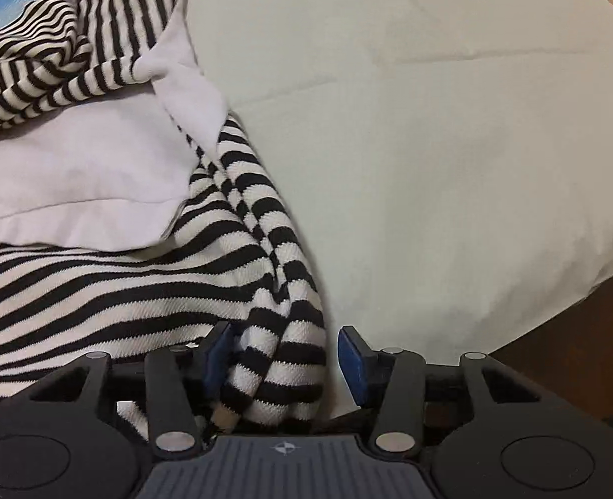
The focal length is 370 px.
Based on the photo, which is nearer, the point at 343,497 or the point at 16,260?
the point at 343,497

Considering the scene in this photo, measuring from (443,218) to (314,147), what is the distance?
85 mm

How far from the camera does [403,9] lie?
283mm

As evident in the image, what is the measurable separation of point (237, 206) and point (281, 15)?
20.2cm

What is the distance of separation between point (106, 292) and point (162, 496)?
0.478 feet

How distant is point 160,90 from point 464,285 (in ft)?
0.768

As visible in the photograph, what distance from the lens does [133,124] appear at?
0.738 ft

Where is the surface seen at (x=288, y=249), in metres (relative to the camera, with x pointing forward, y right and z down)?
(0.171, -0.008, 0.000)

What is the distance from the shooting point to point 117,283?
16.7 cm

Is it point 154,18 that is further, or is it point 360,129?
point 154,18

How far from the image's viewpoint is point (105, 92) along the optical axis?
0.235 meters

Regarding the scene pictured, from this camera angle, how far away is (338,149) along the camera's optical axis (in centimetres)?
21.6

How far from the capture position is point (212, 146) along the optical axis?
20.5cm

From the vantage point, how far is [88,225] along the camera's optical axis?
19.1cm

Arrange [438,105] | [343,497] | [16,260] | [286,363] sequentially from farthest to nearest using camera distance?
[438,105]
[16,260]
[286,363]
[343,497]

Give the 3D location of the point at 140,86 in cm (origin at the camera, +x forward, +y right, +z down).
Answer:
(24.1, -12.2, -12.1)

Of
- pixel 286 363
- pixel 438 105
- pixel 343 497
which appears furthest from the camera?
pixel 438 105

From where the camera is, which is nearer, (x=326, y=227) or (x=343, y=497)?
(x=343, y=497)

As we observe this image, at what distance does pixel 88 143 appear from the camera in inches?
8.53

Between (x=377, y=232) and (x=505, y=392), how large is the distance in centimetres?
12.5

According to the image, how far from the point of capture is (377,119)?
225mm

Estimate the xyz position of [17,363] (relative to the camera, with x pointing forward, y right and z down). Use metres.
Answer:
(0.153, -0.156, 0.063)

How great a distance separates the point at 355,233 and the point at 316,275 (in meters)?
0.031
